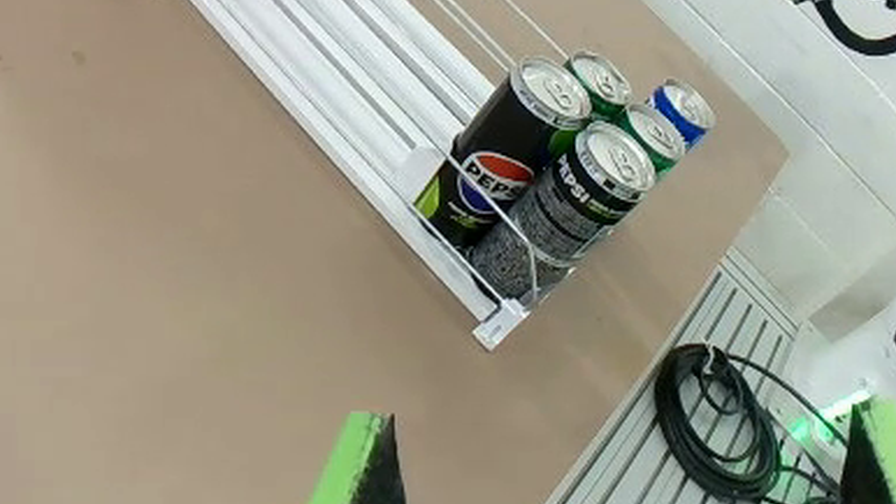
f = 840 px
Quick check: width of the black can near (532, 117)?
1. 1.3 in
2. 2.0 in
2. 2.0 in
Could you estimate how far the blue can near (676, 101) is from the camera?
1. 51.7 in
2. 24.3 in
2. 24.3 in
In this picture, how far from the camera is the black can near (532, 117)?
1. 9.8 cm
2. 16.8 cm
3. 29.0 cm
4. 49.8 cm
4. 49.8 cm
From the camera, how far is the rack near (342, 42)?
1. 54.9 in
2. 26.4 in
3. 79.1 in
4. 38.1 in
2. 26.4 in
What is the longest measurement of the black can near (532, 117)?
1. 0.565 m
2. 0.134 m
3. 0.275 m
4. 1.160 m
2. 0.134 m
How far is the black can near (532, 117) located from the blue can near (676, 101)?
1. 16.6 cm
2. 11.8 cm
1. 16.6 cm
